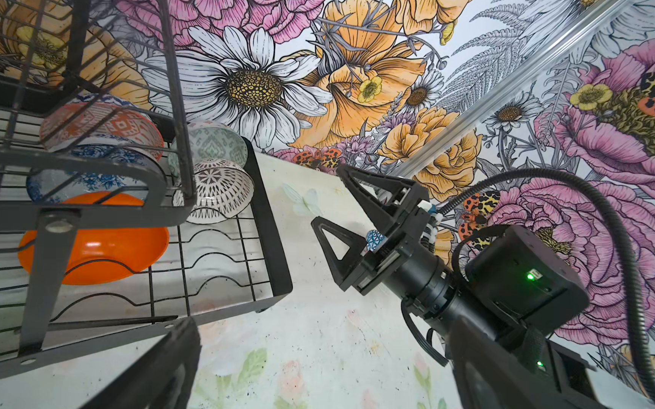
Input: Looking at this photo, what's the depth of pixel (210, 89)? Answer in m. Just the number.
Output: 0.459
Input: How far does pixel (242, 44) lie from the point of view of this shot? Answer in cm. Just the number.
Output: 41.3
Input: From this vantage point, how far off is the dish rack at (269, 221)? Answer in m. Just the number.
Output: 0.425
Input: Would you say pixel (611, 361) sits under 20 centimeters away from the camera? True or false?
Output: false
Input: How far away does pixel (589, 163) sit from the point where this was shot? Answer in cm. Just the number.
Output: 55.9
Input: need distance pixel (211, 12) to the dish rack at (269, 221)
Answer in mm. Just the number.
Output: 309
